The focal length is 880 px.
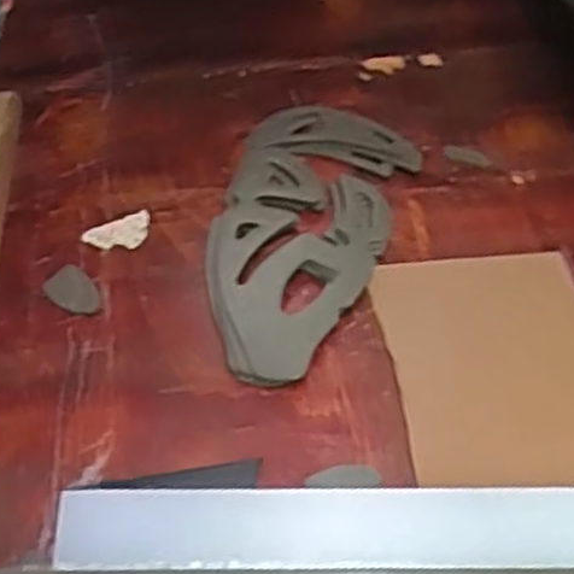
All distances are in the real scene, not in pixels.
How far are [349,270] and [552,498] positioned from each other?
17.9 cm

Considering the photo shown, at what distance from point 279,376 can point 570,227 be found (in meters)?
0.212

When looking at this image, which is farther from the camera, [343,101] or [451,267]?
[343,101]

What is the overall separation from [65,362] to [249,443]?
119 mm

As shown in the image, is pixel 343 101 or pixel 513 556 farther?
pixel 343 101

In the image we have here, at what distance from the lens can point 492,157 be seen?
24.16 inches

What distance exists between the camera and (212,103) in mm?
642

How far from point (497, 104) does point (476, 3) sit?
12.1cm

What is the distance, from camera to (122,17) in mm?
699

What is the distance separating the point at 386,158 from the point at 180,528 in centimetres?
29.4

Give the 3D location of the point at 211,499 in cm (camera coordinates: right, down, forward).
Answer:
(-3.6, 9.8, 42.2)

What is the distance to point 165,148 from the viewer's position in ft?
2.029

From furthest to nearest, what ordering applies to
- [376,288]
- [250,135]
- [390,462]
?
[250,135], [376,288], [390,462]

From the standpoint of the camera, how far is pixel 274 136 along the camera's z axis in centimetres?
61.2

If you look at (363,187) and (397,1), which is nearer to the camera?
(363,187)

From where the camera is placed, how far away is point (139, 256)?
0.559 m

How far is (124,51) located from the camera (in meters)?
0.681

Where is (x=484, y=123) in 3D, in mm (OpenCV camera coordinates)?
(138, -116, 634)

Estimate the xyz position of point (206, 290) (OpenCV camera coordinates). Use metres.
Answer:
(-0.049, 0.002, 0.538)

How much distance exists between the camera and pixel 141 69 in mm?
668

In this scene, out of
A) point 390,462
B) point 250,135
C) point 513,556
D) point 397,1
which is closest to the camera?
point 513,556

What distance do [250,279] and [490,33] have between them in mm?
304

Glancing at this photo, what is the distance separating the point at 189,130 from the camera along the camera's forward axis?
24.77 inches
